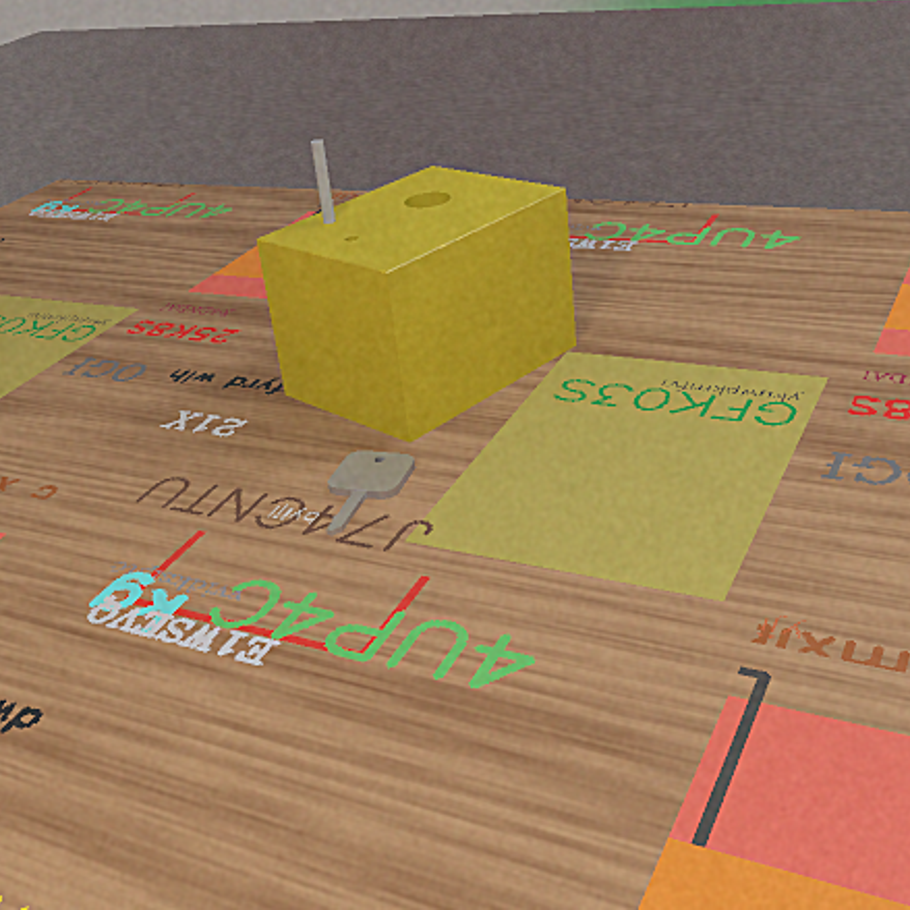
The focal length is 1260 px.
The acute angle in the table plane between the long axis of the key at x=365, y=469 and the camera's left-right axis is 71°.
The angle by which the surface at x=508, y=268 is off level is 90°.
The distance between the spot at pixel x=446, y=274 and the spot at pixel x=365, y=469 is 8 cm.
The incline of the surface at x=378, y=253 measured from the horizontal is 0°.
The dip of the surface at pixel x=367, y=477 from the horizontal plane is 0°.
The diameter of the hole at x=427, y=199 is 2 cm.
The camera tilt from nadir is 61°.
